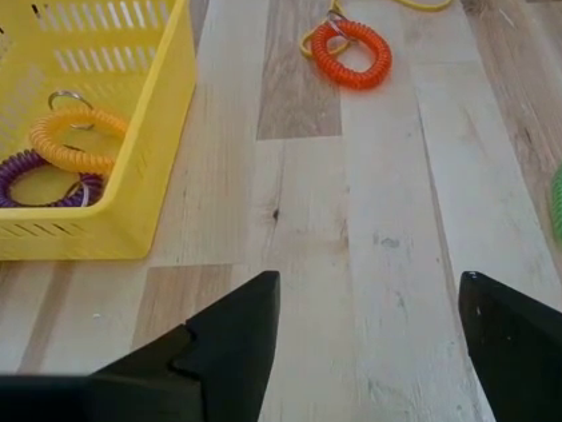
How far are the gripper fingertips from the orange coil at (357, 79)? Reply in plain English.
The fingertips are 16.8 cm from the orange coil at (357, 79).
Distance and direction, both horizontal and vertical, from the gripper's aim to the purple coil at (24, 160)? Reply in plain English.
You'd go 16.3 cm left and 0.5 cm up.
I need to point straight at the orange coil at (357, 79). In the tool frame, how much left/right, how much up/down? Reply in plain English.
Aligning the claw with the orange coil at (357, 79) in the end effector's frame takes 0.5 cm right and 4.1 cm up.
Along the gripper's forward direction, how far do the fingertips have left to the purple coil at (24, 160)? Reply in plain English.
Still 11.4 cm.
